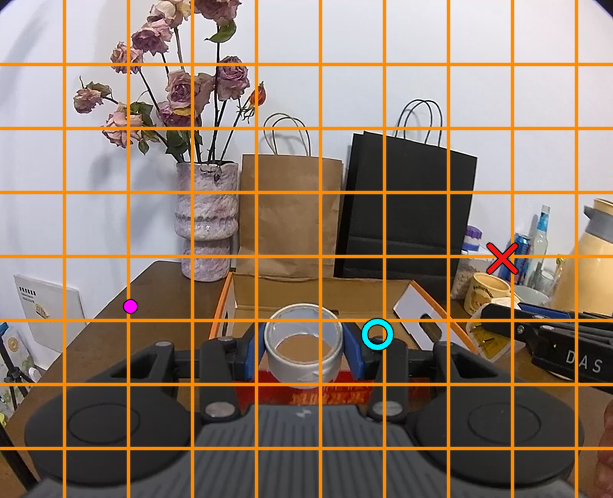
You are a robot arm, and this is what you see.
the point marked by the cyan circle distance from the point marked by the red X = 51.6 cm
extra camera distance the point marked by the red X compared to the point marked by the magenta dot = 24.7 cm
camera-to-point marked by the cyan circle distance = 45.4 cm
